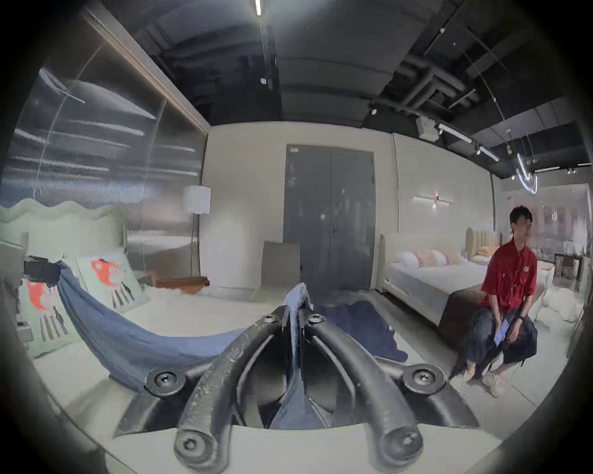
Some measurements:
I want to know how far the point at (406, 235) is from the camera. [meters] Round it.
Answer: Its depth is about 2.5 m.
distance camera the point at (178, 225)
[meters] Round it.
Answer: The point at (178, 225) sits about 2.0 m away.
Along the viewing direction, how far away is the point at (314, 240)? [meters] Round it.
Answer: Roughly 2.6 m.
